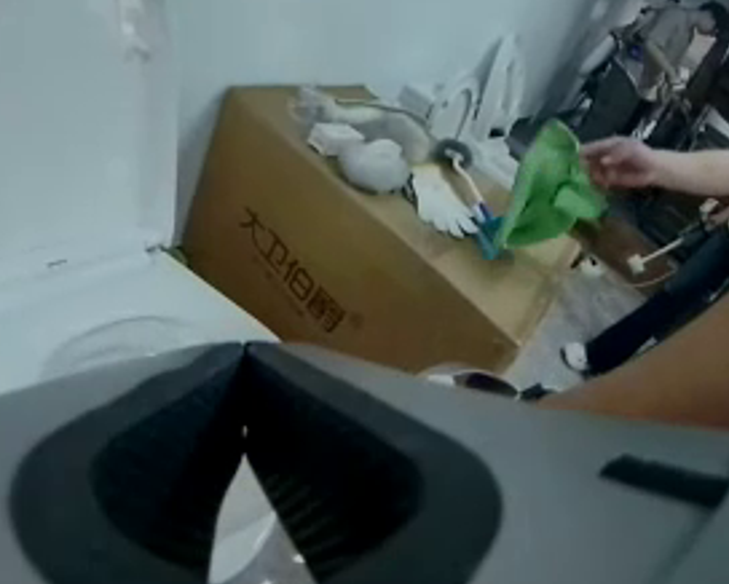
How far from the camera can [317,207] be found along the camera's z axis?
0.765 m

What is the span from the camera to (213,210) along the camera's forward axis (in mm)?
967

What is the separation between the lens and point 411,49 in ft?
4.189

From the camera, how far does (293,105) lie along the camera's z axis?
0.859 metres

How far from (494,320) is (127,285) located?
0.578 m

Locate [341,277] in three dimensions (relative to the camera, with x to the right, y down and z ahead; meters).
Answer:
(-0.042, -0.027, 0.786)

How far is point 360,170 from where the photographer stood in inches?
29.36

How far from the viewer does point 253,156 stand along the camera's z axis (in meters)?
0.822

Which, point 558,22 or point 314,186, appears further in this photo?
point 558,22

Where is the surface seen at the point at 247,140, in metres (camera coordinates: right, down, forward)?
(-0.247, -0.325, 0.816)

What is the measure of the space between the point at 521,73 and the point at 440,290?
186.4cm

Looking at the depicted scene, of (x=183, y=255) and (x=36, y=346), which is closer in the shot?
(x=36, y=346)

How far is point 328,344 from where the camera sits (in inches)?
33.99

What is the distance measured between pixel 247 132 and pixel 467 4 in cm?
115.4

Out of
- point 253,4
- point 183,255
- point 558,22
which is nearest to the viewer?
point 253,4

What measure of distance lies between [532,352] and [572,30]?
9.021 ft

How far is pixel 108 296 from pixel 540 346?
174.9 cm

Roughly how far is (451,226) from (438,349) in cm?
24.6

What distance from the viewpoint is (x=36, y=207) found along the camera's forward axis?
44.8 cm

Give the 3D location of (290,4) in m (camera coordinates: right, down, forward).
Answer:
(-0.136, -0.646, 0.754)

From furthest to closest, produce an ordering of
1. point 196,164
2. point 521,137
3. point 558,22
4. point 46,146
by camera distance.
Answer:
point 521,137, point 558,22, point 196,164, point 46,146

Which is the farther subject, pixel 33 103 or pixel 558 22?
pixel 558 22

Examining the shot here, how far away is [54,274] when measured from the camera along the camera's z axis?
509 mm
